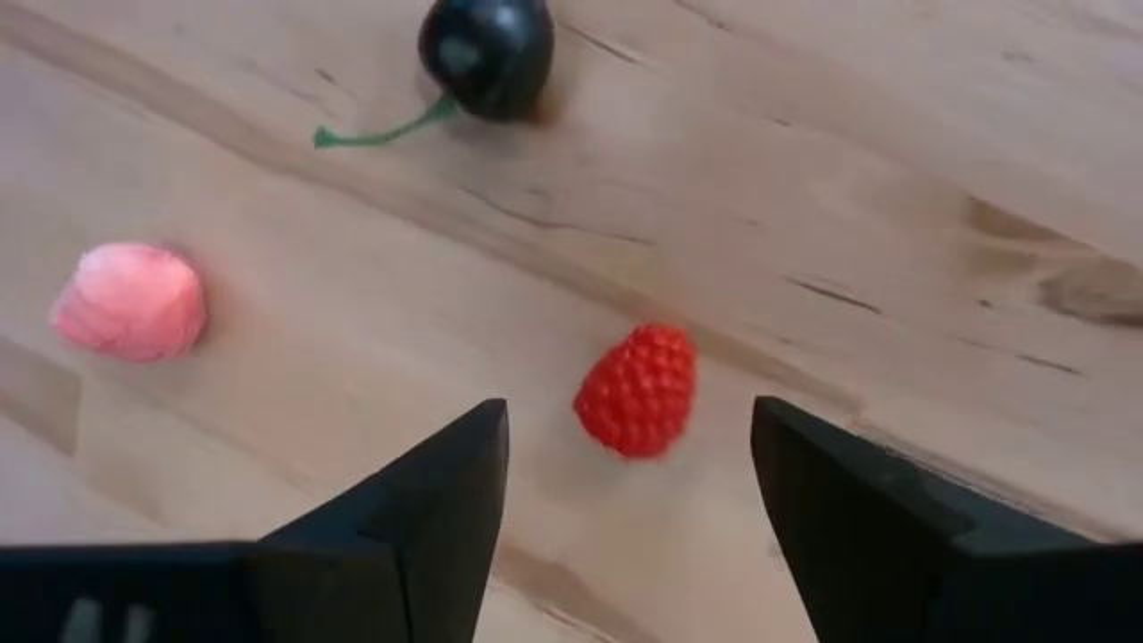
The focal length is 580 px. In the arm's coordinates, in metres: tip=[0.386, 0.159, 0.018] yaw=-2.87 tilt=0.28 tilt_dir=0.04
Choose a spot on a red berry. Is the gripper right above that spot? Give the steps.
Red berry: pixel (636, 392)
Going straight down, the gripper lands at: (650, 401)
Gap right in the picture ≈ -0.003 m
Gap up in the picture ≈ 0.002 m
Picture right, in the arm's axes = (cos(yaw), sin(yaw)) = (cos(-2.87), sin(-2.87)) = (-0.963, -0.268)
Picture up, in the arm's axes = (-sin(yaw), cos(yaw)) = (0.268, -0.963)
Move = gap right × picture right + gap up × picture up = -0.003 × (-0.963, -0.268) + 0.002 × (0.268, -0.963) = (0.003, -0.001) m
Target = tip + move = (0.386, 0.159) + (0.003, -0.001) = (0.389, 0.158) m
Length of the move = √(0.003² + (-0.001)²) = 0.003 m
Lined up (within 0.02 m)? 0.003 < 0.02, so yes
